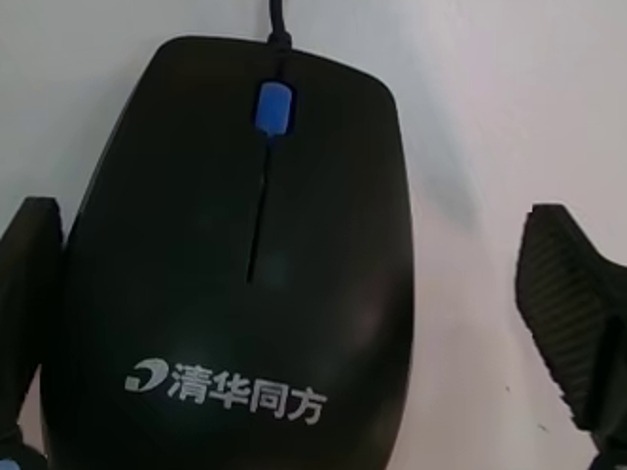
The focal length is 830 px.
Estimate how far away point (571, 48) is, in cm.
22.0
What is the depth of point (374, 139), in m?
0.162
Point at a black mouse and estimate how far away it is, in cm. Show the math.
Position in the image: (230, 351)
Edges: (62, 290), (410, 344)
Span in pixels = √((410 − 62)² + (344 − 290)²) = 352 px
Physical span ≈ 6.1 cm
Depth = focal length × physical span / span in pixels = 830 × 6.1 / 352 = 14.4 cm
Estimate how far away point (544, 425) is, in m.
0.172
